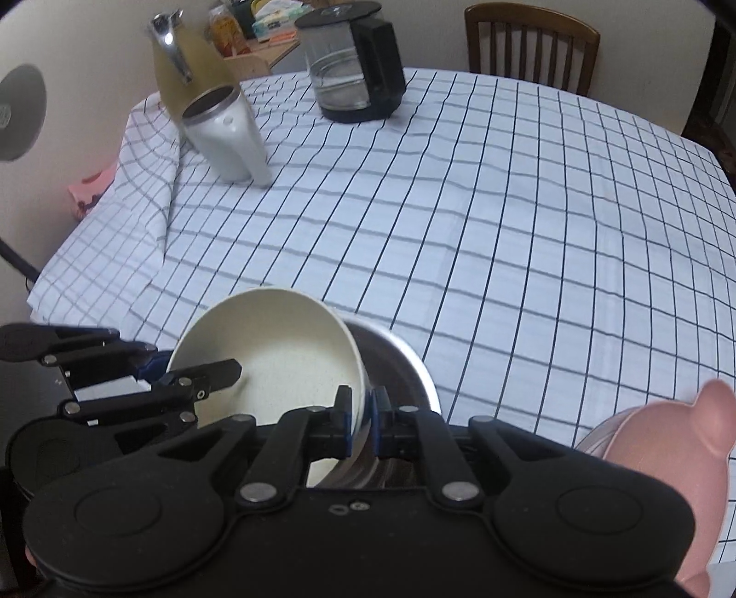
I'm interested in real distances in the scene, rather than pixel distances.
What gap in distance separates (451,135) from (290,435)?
465 millimetres

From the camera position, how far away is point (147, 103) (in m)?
0.55

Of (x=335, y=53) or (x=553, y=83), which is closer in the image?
(x=335, y=53)

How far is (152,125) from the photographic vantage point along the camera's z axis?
0.57 meters

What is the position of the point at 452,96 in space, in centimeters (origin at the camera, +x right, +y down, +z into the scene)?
(14.9, -35.7, 46.6)

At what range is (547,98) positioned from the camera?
435 mm

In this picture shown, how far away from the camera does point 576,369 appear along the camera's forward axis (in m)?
0.26

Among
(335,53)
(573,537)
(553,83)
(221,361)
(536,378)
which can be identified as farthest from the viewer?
(553,83)

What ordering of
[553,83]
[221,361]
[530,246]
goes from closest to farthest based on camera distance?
[221,361], [530,246], [553,83]

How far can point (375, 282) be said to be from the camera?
1.124ft

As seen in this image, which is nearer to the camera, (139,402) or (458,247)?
(139,402)

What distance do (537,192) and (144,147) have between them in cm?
72.1

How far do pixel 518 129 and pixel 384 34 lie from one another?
0.23 metres

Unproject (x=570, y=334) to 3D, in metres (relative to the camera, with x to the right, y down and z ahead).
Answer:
(0.196, 0.018, 0.279)

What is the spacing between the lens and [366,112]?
450 millimetres

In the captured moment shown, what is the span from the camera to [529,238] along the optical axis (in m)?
0.33

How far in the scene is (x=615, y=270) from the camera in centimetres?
29.3

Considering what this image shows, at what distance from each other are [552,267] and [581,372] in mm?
113

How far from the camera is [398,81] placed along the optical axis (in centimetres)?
36.6

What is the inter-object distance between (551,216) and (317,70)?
37.6 centimetres

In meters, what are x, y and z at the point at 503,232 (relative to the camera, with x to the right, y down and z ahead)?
(0.153, -0.089, 0.340)

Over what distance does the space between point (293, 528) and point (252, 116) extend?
0.47 meters

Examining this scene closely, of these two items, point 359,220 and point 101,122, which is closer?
point 359,220
